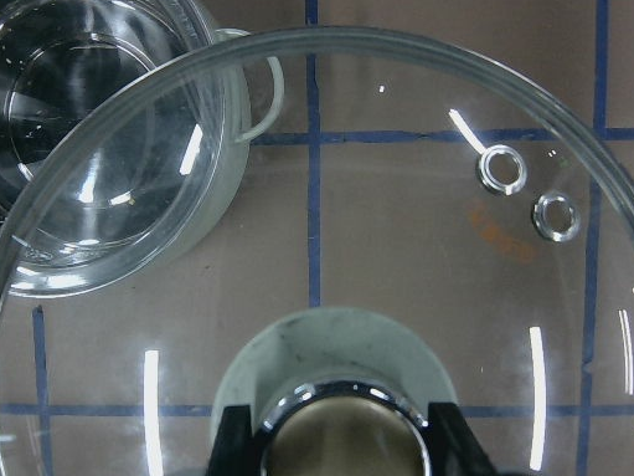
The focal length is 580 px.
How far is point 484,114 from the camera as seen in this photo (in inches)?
18.89

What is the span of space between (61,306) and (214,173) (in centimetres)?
23.5

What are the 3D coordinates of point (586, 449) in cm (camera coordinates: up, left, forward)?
(-18.3, -23.3, 51.1)

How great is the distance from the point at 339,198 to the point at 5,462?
33.6 cm

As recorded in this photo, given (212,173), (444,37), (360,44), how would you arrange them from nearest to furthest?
(360,44) < (212,173) < (444,37)

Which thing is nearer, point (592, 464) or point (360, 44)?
point (360, 44)

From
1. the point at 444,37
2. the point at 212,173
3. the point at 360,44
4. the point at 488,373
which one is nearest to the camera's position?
the point at 360,44

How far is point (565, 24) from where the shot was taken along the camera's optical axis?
0.47 meters

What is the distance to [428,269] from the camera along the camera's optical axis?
0.49 meters

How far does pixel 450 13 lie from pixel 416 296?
0.773 ft

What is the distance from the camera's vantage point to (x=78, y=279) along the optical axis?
365 mm

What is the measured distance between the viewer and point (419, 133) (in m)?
0.48

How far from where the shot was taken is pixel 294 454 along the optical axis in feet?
0.45

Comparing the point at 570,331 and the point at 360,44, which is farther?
the point at 570,331

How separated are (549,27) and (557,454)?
1.184 ft

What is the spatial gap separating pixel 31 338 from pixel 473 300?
38.6 cm

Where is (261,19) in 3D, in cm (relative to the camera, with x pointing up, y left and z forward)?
(18.0, 4.6, 47.1)

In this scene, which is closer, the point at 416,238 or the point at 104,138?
the point at 104,138

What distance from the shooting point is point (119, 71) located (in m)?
0.45

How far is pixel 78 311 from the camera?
499 mm

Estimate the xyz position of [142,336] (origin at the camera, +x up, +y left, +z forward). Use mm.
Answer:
(-86, 153, 501)

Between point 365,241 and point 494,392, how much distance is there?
0.563ft

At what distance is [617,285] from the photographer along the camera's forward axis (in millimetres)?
496
